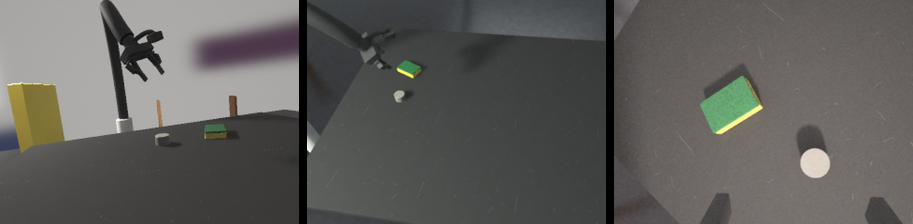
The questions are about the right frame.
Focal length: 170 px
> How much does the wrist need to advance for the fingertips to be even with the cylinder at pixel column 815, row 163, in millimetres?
Around 157 mm.
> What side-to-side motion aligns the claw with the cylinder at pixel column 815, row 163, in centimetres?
4.1 cm to the right.
